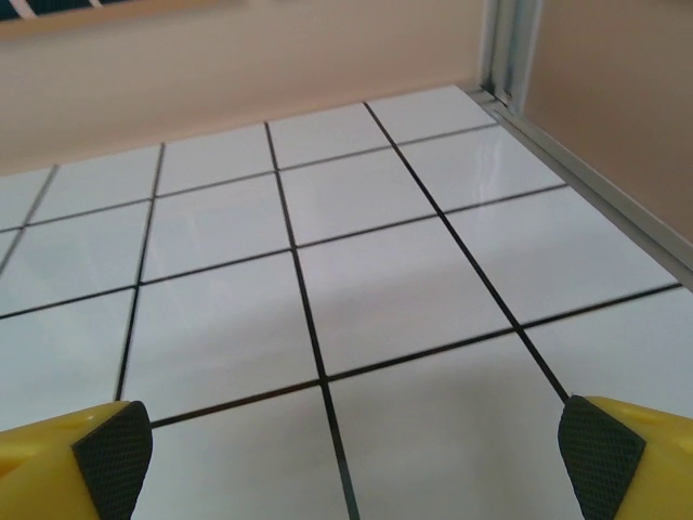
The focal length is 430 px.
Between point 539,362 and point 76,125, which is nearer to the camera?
point 539,362

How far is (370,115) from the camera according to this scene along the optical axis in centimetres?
40.8

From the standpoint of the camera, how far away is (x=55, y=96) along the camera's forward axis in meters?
0.393

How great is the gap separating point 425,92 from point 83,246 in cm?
33.8

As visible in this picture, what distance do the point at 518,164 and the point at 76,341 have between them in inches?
12.51

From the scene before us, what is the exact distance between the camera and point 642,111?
0.300 metres

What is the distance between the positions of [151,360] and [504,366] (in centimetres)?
17.9

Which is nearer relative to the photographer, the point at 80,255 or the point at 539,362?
the point at 539,362

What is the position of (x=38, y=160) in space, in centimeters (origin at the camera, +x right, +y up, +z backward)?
(-30.0, 10.1, -41.3)

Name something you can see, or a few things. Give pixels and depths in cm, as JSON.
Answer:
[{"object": "metal rail", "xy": [585, 184], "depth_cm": 30.0}]

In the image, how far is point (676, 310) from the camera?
0.700ft

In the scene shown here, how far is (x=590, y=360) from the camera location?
19.8 centimetres

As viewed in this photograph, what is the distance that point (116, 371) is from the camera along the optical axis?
22.2 cm

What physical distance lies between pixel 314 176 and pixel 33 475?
295mm

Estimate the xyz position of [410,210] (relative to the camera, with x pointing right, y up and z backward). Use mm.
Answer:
(45, 37, -295)

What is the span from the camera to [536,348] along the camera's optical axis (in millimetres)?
206

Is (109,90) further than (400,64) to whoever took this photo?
No

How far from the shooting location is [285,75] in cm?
42.7
